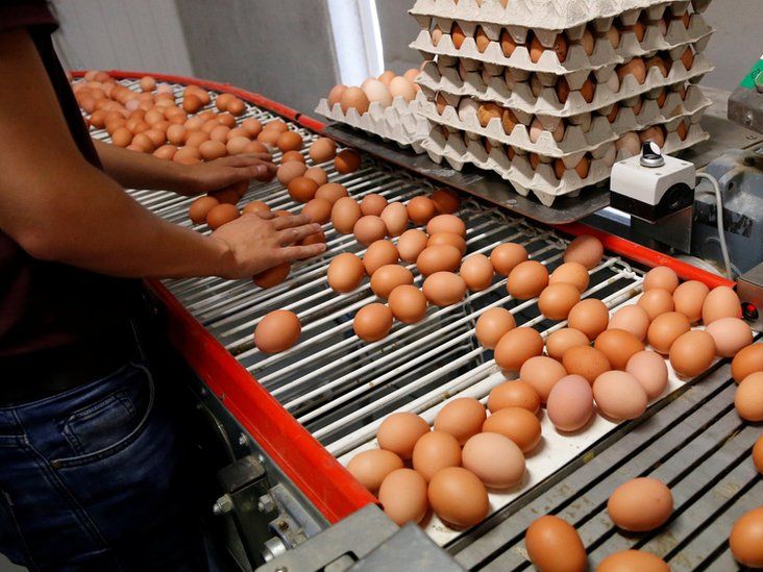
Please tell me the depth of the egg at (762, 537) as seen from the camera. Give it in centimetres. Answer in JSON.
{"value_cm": 68}
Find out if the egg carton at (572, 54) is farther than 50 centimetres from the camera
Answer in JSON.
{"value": true}
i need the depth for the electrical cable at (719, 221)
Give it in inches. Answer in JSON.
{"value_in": 39}
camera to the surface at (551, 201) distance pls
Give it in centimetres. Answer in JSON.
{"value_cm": 106}
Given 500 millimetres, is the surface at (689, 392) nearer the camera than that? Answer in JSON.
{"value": false}
